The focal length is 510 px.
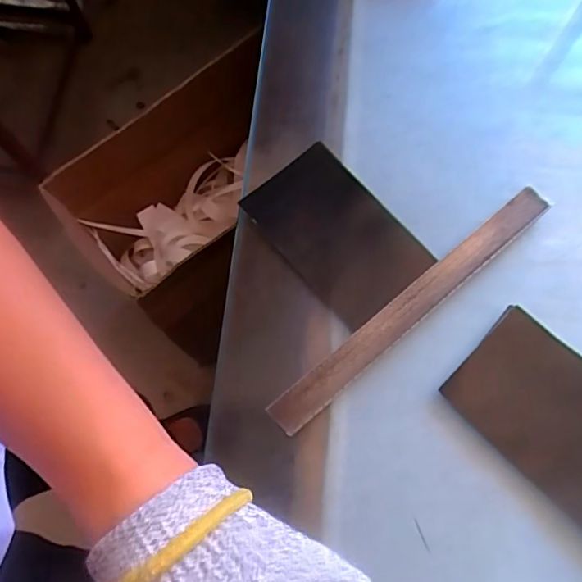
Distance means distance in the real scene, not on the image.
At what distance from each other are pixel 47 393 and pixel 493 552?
0.336m

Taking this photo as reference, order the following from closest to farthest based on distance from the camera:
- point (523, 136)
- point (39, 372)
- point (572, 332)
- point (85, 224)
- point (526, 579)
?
point (39, 372)
point (526, 579)
point (572, 332)
point (523, 136)
point (85, 224)

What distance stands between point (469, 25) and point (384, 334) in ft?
1.276

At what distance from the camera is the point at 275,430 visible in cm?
39.3

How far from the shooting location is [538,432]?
1.307ft

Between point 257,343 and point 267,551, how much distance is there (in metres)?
0.253

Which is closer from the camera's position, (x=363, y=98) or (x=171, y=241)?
(x=363, y=98)

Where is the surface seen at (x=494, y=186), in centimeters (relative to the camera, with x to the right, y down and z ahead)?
(19.0, -9.8, 47.9)

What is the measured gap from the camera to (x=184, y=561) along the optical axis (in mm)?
162

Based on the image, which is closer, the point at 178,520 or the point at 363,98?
the point at 178,520

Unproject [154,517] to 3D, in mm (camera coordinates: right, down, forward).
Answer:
(-45, 74, 169)

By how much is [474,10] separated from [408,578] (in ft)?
1.890

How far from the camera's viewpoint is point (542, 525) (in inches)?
14.90

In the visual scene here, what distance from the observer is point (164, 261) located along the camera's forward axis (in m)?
1.031

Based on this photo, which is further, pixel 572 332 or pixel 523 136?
pixel 523 136

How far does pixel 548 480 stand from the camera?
38.9cm

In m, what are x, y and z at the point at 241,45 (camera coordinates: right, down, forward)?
(-0.090, -0.446, 0.933)

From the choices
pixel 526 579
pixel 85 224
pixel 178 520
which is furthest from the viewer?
pixel 85 224

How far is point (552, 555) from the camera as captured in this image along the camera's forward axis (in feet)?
1.219

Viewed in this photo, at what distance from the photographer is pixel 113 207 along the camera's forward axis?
1025 mm

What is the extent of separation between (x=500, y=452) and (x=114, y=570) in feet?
1.047

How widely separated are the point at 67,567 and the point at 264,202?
0.462 metres

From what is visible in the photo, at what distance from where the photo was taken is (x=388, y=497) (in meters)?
0.380
